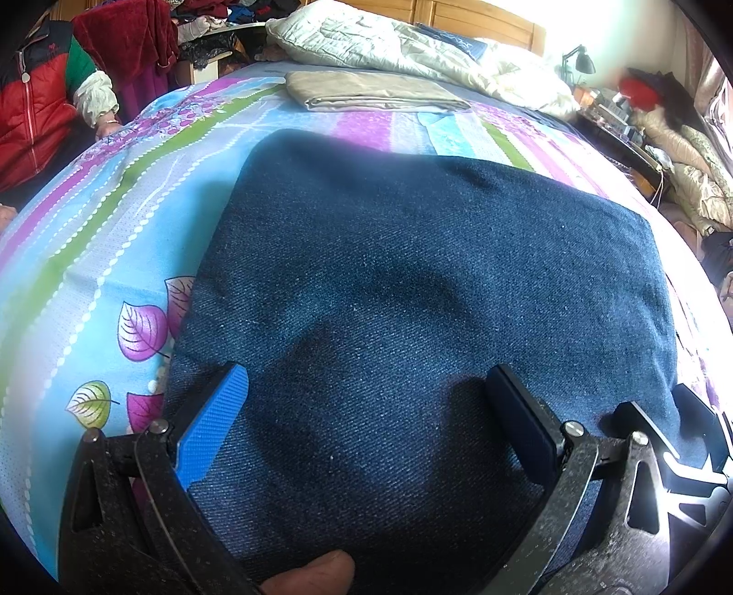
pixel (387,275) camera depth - 11.1 cm
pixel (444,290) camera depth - 10.9 cm
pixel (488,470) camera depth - 7.5 cm
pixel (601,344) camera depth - 10.3 cm
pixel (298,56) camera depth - 81.0 cm
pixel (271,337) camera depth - 9.7 cm
